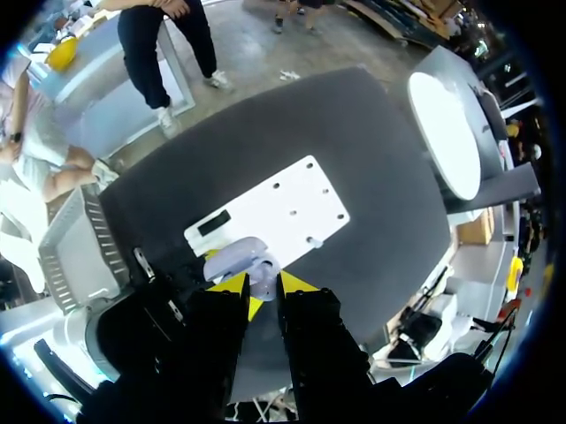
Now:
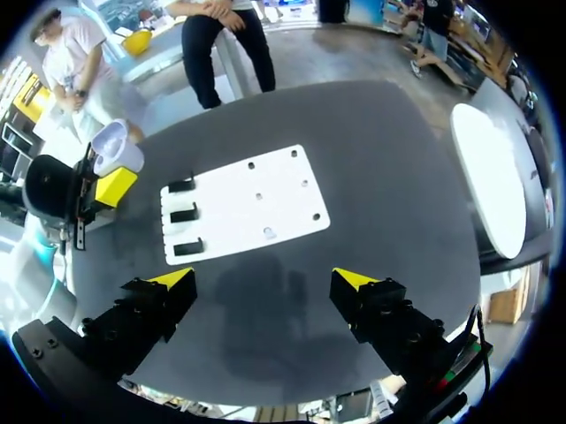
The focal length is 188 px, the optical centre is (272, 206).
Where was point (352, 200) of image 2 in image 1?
[359, 194]
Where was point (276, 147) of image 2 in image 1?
[290, 161]
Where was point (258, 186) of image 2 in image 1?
[289, 203]
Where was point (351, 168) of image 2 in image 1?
[353, 167]
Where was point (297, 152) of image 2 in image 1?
[312, 163]
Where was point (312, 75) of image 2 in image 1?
[249, 47]
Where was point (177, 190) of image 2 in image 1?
[212, 229]
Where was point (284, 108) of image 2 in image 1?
[281, 114]
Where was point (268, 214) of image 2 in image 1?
[305, 225]
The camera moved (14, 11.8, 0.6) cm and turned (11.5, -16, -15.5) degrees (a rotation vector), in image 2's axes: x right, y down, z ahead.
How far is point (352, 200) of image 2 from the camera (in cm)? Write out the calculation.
Same point in image 1: (359, 194)
Lens distortion: too large to triangulate
Estimated depth ≈ 29.5 cm
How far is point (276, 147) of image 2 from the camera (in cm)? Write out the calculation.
Same point in image 1: (290, 161)
Lens distortion: small
Corrected for the turn = (290, 161) rotated by (-11.5, 16, 15.5) degrees = (351, 212)
Parallax in x = 351 - 276 = 75 px
Pixels from centre = 351 - 272 = 79 px
Depth = (focal length · move right - pixels from centre · move ahead) / parallax = (188 · 14 - 79 · 0.6) / 75 = (2632 - 47.4) / 75 = 2584.6 / 75 = 34.5 cm
